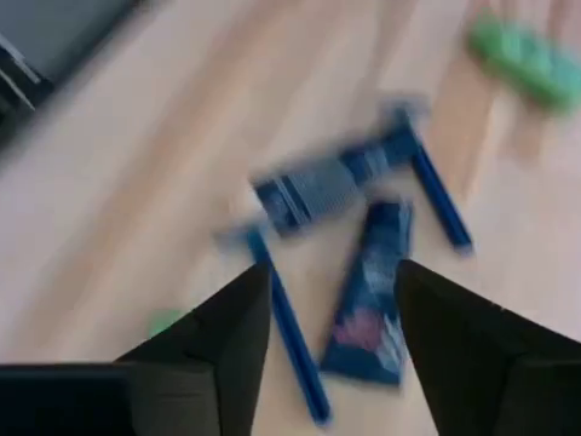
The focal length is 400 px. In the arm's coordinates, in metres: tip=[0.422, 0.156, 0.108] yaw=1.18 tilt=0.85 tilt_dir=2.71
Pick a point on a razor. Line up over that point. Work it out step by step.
Razor: at (288, 345)
Going straight down, the gripper lands at: (313, 350)
Offset right in the image ≈ -0.013 m
Offset up in the image ≈ 0.002 m
Image right, in the arm's axes = (cos(yaw), sin(yaw)) = (cos(1.18), sin(1.18)) = (0.381, 0.925)
Image up, in the arm's axes = (-sin(yaw), cos(yaw)) = (-0.925, 0.381)
Move = offset right × image right + offset up × image up = -0.013 × (0.381, 0.925) + 0.002 × (-0.925, 0.381) = (-0.007, -0.011) m
Target = tip + move = (0.422, 0.156) + (-0.007, -0.011) = (0.415, 0.145) m
Distance to move = √((-0.007)² + (-0.011)²) = 0.013 m
Lined up before moving (within 0.02 m)? 0.013 < 0.02, so yes
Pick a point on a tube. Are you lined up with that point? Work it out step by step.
Tube: at (363, 304)
Going straight down, the gripper lands at: (313, 350)
Offset right in the image ≈ 0.027 m
Offset up in the image ≈ 0.023 m
Image right, in the arm's axes = (cos(yaw), sin(yaw)) = (cos(1.18), sin(1.18)) = (0.381, 0.925)
Image up, in the arm's axes = (-sin(yaw), cos(yaw)) = (-0.925, 0.381)
Move = offset right × image right + offset up × image up = 0.027 × (0.381, 0.925) + 0.023 × (-0.925, 0.381) = (-0.011, 0.034) m
Target = tip + move = (0.422, 0.156) + (-0.011, 0.034) = (0.411, 0.190) m
Distance to move = √((-0.011)² + 0.034²) = 0.036 m
Lined up (within 0.02 m)? 0.036 ≥ 0.02, so no
